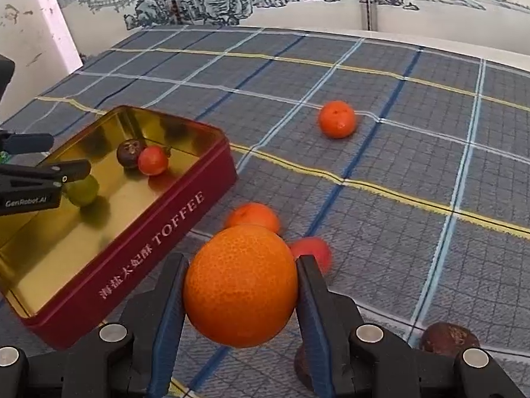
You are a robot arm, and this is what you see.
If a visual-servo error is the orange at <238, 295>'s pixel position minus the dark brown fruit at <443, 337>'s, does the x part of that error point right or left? Left
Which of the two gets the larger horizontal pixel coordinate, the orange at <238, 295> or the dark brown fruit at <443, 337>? The dark brown fruit
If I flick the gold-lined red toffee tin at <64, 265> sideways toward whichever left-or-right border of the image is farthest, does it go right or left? Right
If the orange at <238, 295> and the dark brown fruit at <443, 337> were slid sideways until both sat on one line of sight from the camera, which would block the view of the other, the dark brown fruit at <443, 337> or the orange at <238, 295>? The orange
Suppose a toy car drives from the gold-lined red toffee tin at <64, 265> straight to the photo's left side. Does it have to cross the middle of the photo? No
